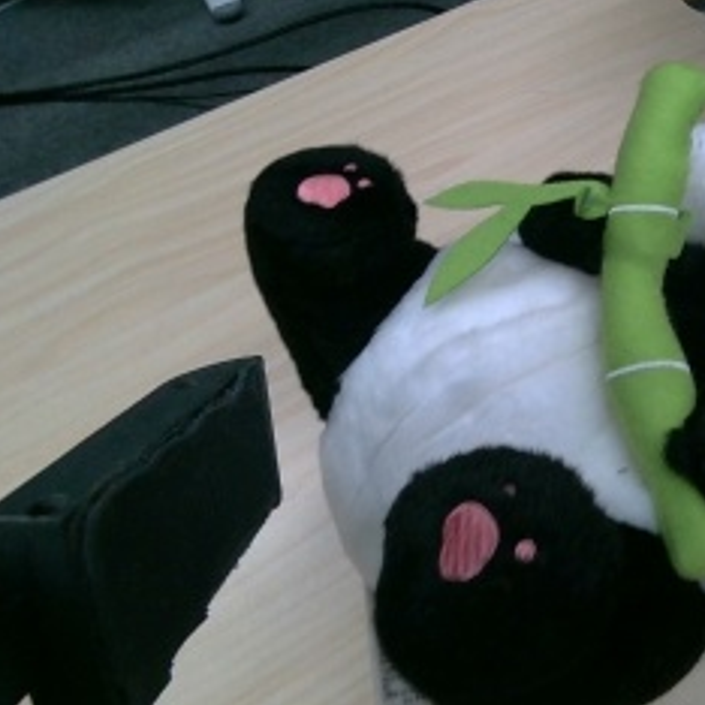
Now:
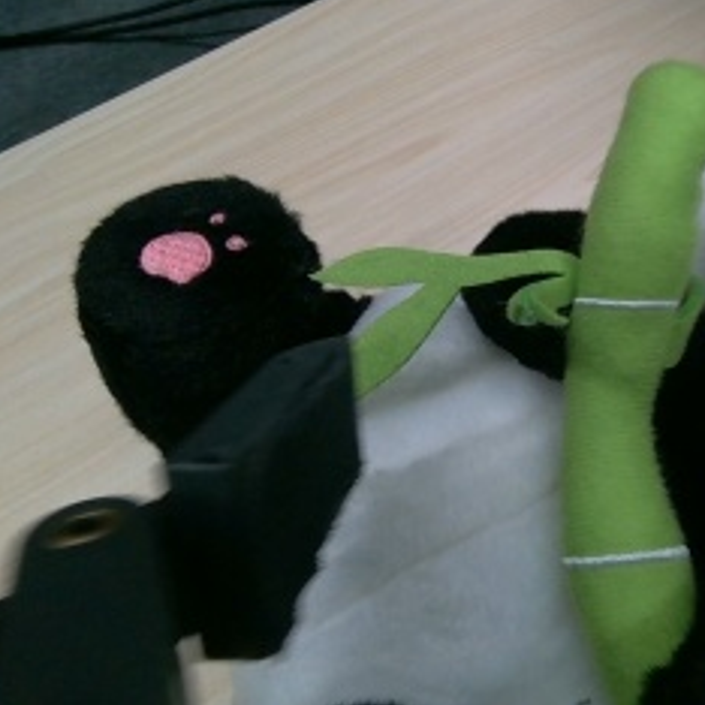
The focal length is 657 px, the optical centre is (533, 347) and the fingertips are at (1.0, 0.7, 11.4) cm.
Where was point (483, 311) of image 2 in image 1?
[539, 233]
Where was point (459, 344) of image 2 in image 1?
[522, 258]
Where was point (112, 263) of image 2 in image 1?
[279, 193]
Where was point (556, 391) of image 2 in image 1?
[593, 280]
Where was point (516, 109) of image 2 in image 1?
[525, 138]
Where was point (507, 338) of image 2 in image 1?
[556, 252]
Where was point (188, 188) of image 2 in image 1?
[325, 150]
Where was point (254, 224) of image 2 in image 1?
[375, 172]
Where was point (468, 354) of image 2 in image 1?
[529, 263]
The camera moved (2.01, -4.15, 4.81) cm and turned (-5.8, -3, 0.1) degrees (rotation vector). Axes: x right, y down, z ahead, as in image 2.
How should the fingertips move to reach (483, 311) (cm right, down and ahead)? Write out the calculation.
In image 1: (539, 233)
Lens distortion: small
With the camera's turn undone = (539, 233) rotated by (5.8, 3, -0.1) degrees = (574, 163)
Parallax in y = 163 - 311 = -148 px
Pixels from centre = 163 - 347 = -184 px
Depth = (focal length * move down - pixels from centre * move ahead) / parallax = (657 * (-4.15) - (-184) * 4.81) / (-148) = (-2726.55 - (-885.04)) / (-148) = -1841.51 / (-148) = 12.4 cm
Right of the camera = (x - centre x) * depth / focal length = (483 - 533) * 12.4 / 657 = -0.9 cm
Down from the camera = (y - centre y) * depth / focal length = (311 - 347) * 12.4 / 657 = -0.7 cm
From the fingertips = (right, down, depth) - fingertips = (-0.9, -0.7, 12.4) - (1.0, 0.7, 11.4) = (-1.9, -1.4, 1.0) cm
Between the fingers? maybe
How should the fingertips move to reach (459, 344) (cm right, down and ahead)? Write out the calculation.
In image 1: (522, 258)
Lens distortion: small
With the camera's turn undone = (522, 258) rotated by (5.8, 3, -0.1) degrees = (556, 189)
Parallax in y = 189 - 344 = -155 px
Pixels from centre = 189 - 347 = -158 px
Depth = (focal length * move down - pixels from centre * move ahead) / parallax = (657 * (-4.15) - (-158) * 4.81) / (-155) = (-2726.55 - (-759.98)) / (-155) = -1966.57 / (-155) = 12.7 cm
Right of the camera = (x - centre x) * depth / focal length = (459 - 533) * 12.7 / 657 = -1.4 cm
Down from the camera = (y - centre y) * depth / focal length = (344 - 347) * 12.7 / 657 = -0.1 cm
From the fingertips = (right, down, depth) - fingertips = (-1.4, -0.1, 12.7) - (1.0, 0.7, 11.4) = (-2.4, -0.8, 1.3) cm
Between the fingers? no
